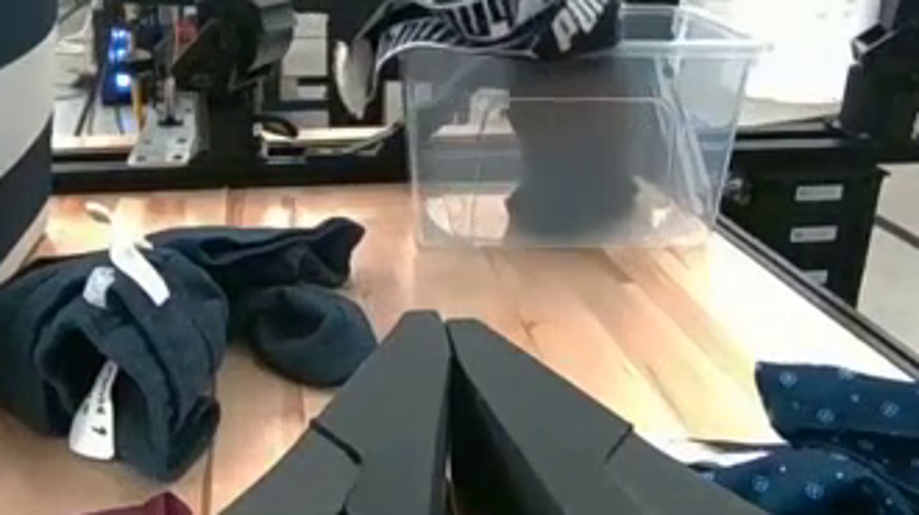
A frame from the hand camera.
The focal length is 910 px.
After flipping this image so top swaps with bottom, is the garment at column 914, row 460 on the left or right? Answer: right
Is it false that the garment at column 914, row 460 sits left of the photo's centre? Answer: yes
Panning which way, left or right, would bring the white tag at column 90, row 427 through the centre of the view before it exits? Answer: left
